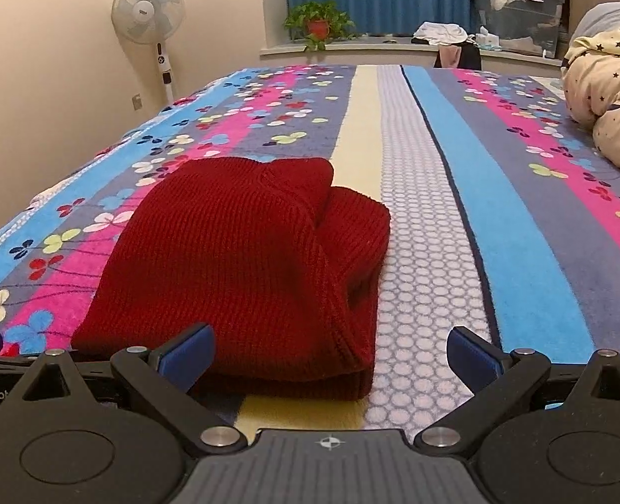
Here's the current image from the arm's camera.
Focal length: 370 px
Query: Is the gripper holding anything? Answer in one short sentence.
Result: No, its jaws are open and it doesn't appear to be holding anything.
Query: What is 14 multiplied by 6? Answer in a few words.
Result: It is 84.
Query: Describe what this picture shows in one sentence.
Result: A folded dark red knitted item lies on a colourful striped and floral bedspread in a room, with a black gripper with blue pads at the bottom of the view.
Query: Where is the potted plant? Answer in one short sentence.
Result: It is on the window ledge at the back, in front of the blue curtain.
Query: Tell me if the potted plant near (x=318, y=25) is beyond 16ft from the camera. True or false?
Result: False
